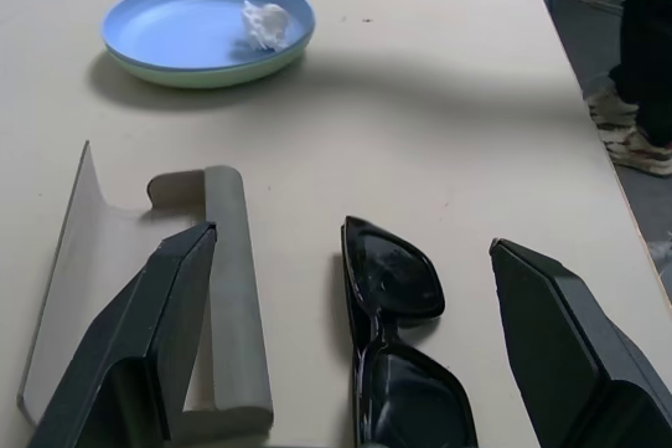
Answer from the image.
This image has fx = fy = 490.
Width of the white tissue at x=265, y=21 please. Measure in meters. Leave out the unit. 0.038
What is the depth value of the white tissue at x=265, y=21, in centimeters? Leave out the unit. 45.8
